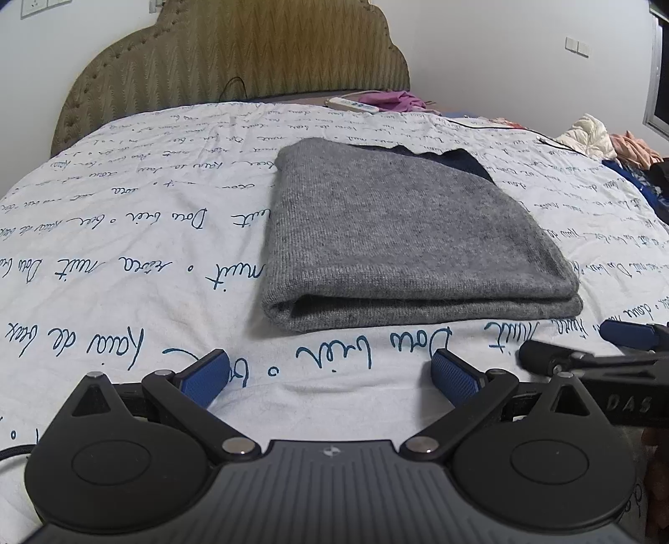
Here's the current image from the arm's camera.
distance camera to the spot at pixel column 358, row 227 (cm): 18.1
distance camera to the spot at pixel column 531, row 448 (cm): 4.9
distance camera to the spot at pixel column 359, row 198 (cm): 19.8
distance camera to the spot at pixel column 306, row 234 (cm): 16.3
distance camera to the spot at pixel column 103, row 83 (cm): 57.2
distance camera to the spot at pixel column 238, row 92 (cm): 94.8
the spot at pixel column 269, row 303 range from camera (cm): 12.9
the spot at pixel column 306, row 234 to the spot at pixel column 358, row 227 dist (cm): 3.5
